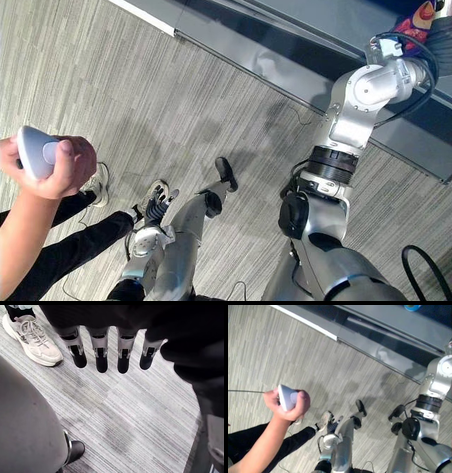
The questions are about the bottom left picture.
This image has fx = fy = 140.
pixel (163, 363) range from camera: 792 mm
the grey striped carpet seen at (143, 428) range from camera: 596 mm
pixel (118, 313) range from camera: 74 mm
pixel (10, 323) range from camera: 568 mm
